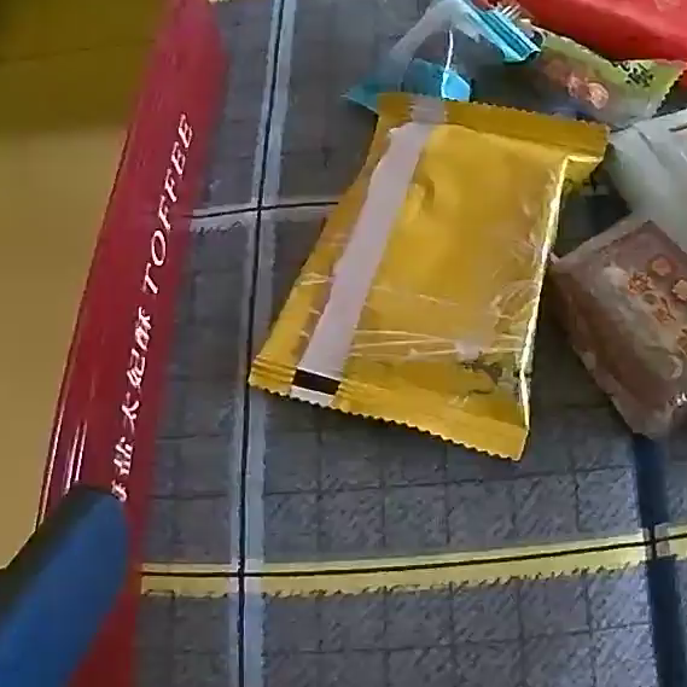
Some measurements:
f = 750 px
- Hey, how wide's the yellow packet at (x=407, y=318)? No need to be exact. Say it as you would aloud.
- Sixty-four millimetres
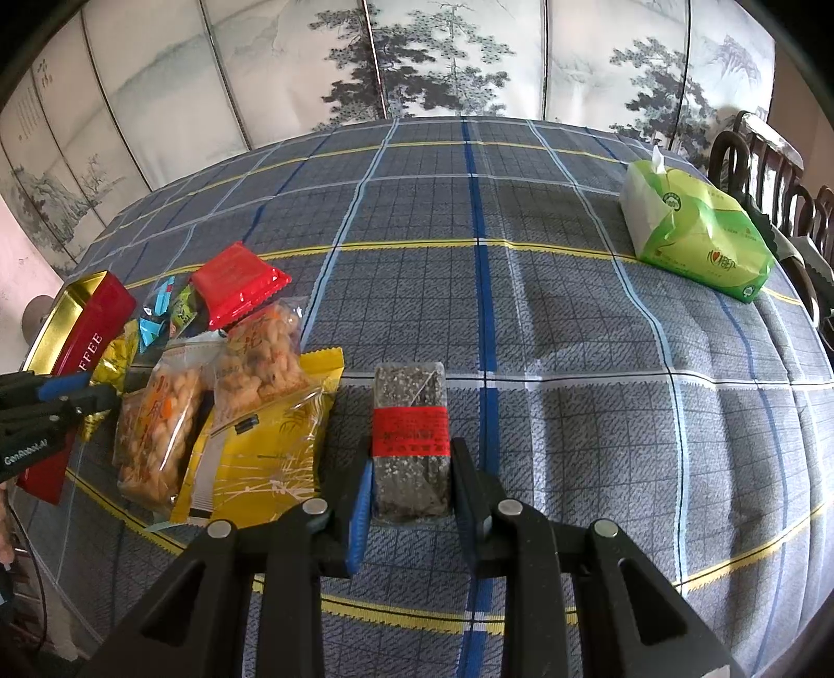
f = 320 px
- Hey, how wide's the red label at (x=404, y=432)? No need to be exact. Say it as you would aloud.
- Seventeen millimetres
